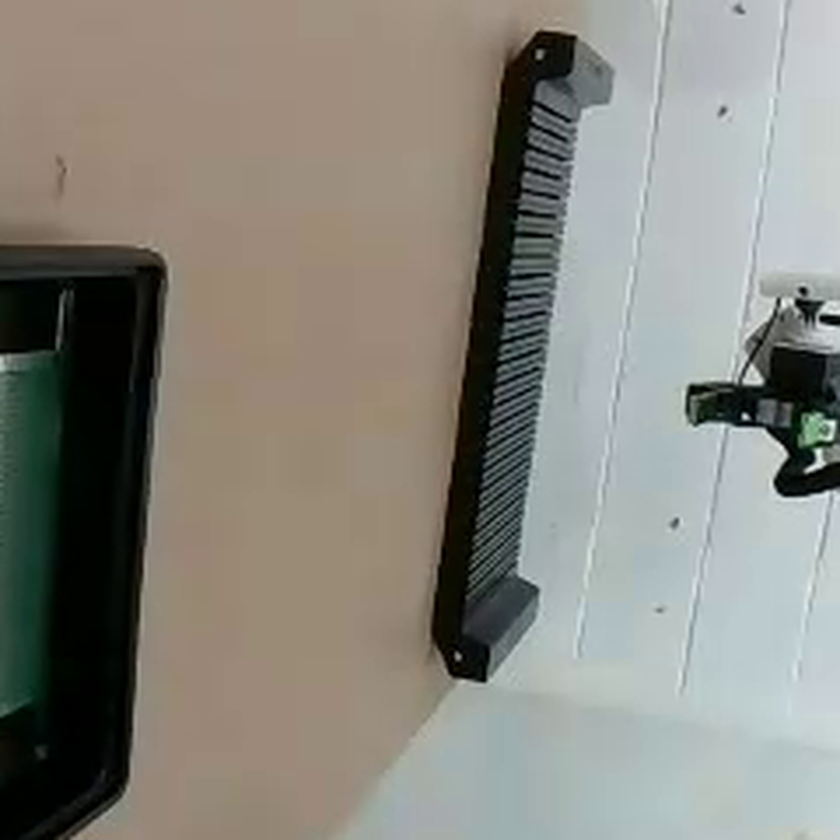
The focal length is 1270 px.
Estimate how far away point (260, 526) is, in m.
0.585
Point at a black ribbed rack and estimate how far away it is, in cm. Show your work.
Pixel: (484, 603)
Edge pixels: (471, 678), (563, 37)
Apparent span = √((563 − 471)² + (678 − 37)²) = 648 px
Physical span ≈ 47.6 cm
Distance from the camera = focal length × physical span ÷ apparent span = 1270 × 47.6 ÷ 648 = 93.3 cm
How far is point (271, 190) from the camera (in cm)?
52.1
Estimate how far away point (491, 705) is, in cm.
218.9
